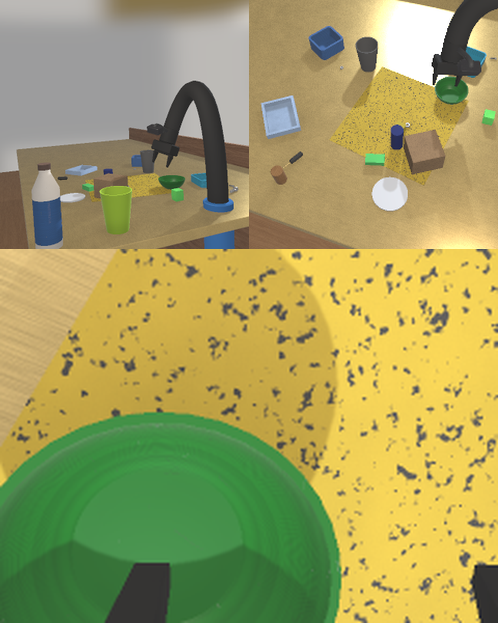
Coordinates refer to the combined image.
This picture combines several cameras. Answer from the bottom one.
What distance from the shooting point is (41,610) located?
0.216 meters

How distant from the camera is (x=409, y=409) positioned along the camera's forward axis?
9.18 inches

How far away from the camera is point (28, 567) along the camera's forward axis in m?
0.212

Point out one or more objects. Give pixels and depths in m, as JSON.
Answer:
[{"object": "bowl", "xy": [155, 510], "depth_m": 0.225}]

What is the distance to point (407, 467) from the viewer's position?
238 millimetres

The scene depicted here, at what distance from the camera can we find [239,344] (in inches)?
8.69
